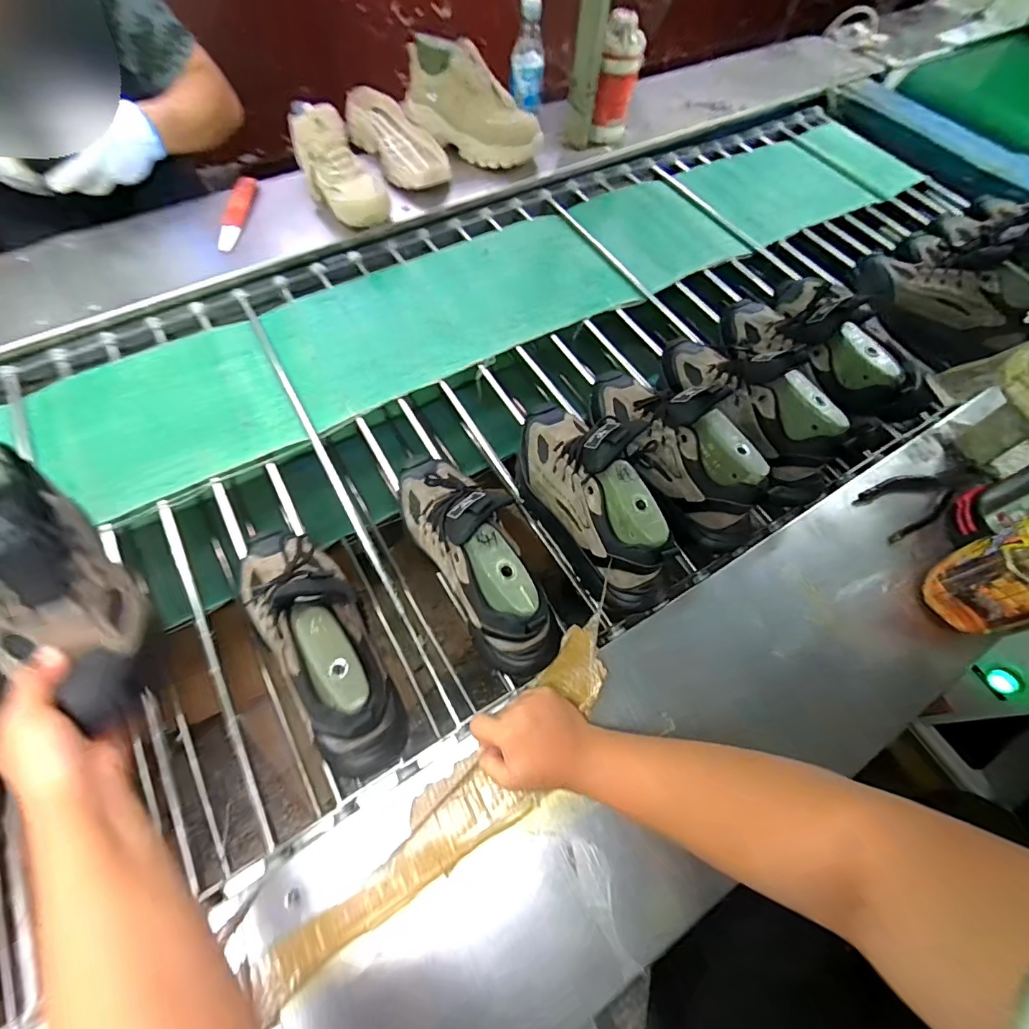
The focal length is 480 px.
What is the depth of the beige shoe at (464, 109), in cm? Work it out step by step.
Opposite edges: (414, 34), (525, 164)
Real size parallel to the image plane ≈ 34.3 cm
Size in the image = √((525 − 414)² + (164 − 34)²) = 171 px
Distance = focal length × real size / size in the image = 480 × 34.3 / 171 = 96.3 cm
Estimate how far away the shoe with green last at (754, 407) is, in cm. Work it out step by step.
Opposite edges: (672, 341), (810, 503)
Real size parallel to the image plane ≈ 28.3 cm
Size in the image = √((810 − 672)² + (503 − 341)²) = 213 px
Distance = focal length × real size / size in the image = 480 × 28.3 / 213 = 63.8 cm
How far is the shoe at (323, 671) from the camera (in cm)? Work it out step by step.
Opposite edges: (265, 535), (387, 768)
Real size parallel to the image plane ≈ 26.1 cm
Size in the image = √((387 − 265)² + (768 − 535)²) = 263 px
Distance = focal length × real size / size in the image = 480 × 26.1 / 263 = 47.6 cm
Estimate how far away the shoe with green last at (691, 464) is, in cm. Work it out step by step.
Opposite edges: (615, 372), (749, 544)
Real size parallel to the image plane ≈ 28.0 cm
Size in the image = √((749 − 615)² + (544 − 372)²) = 218 px
Distance = focal length × real size / size in the image = 480 × 28.0 / 218 = 61.7 cm
